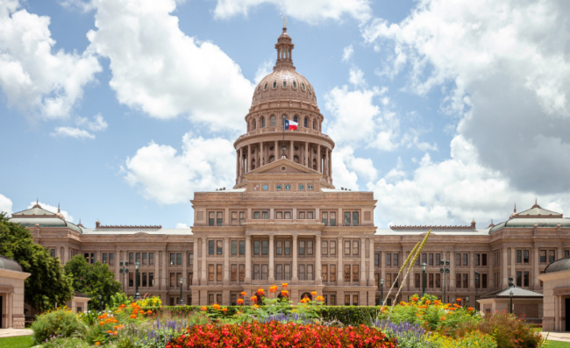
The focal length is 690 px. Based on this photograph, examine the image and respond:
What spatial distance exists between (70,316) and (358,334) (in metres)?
16.8

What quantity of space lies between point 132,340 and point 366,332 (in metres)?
8.31

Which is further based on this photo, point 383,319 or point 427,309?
point 427,309

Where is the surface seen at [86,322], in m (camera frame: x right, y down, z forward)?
(-9.57, 7.14, 33.38)

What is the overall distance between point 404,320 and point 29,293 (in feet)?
141

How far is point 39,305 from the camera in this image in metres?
64.2

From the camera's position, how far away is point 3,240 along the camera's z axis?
66062mm

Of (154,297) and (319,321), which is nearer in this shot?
(319,321)

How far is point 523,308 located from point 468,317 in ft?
138

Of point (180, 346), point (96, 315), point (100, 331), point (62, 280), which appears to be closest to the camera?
point (180, 346)

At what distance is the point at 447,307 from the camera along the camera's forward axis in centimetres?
3728

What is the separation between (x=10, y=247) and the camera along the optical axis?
65.1 m

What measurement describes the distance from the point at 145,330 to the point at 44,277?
44813 mm

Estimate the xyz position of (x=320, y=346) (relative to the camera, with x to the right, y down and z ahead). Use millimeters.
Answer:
(1186, 5770, 23141)

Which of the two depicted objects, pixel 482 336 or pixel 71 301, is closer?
pixel 482 336

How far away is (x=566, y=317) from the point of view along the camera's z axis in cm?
5428

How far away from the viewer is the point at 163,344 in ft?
79.6

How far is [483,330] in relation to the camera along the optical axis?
30.2 meters

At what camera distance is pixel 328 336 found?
2362cm

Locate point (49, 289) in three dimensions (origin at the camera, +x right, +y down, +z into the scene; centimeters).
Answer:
(-2256, 1109, 6638)

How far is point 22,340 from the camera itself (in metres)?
38.0

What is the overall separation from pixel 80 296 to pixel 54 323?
46726 mm

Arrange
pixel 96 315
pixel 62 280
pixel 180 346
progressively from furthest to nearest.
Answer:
1. pixel 62 280
2. pixel 96 315
3. pixel 180 346
